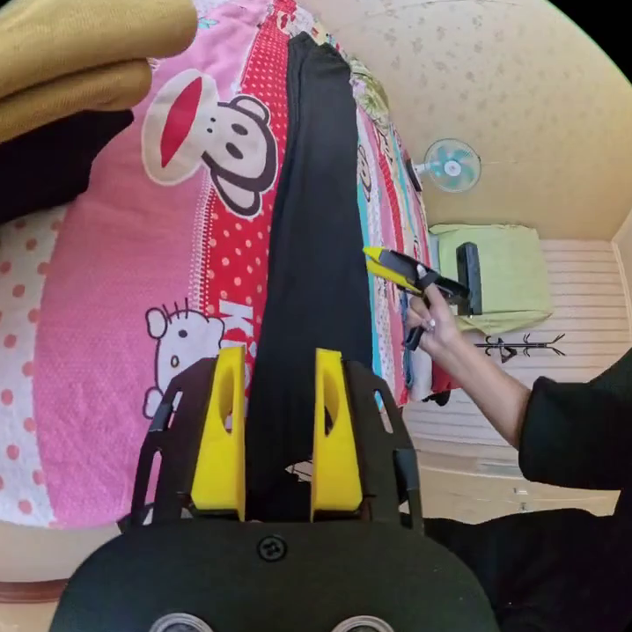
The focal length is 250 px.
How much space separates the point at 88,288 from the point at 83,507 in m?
0.151

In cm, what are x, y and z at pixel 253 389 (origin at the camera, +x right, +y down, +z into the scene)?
(-6.2, 7.3, 23.7)

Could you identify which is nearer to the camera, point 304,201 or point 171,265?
point 171,265

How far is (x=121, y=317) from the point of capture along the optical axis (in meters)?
0.144

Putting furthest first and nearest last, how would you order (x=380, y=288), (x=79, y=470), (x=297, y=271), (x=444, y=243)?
(x=444, y=243) → (x=380, y=288) → (x=297, y=271) → (x=79, y=470)

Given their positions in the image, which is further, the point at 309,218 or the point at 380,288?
the point at 380,288

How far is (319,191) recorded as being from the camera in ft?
1.311

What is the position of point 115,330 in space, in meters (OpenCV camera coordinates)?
(-0.138, 0.005, 0.138)

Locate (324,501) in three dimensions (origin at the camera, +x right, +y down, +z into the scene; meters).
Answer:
(0.004, 0.050, 0.056)

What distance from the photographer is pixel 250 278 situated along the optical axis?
0.255m

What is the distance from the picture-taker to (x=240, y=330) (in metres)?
0.231

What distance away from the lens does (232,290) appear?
23.4 cm

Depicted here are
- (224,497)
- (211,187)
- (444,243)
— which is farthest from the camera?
(444,243)

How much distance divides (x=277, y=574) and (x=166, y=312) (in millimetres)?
188

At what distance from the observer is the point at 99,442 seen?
0.111 metres

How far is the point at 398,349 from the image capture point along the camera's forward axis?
0.694 meters

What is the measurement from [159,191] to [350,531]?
26.1 cm

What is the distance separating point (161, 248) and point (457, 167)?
1789mm

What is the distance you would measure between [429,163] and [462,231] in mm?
1031

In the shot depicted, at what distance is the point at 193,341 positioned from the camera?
7.38 inches

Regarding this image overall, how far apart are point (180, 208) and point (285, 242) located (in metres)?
0.139

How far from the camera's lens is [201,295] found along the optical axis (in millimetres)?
202

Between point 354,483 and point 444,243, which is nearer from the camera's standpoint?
point 354,483
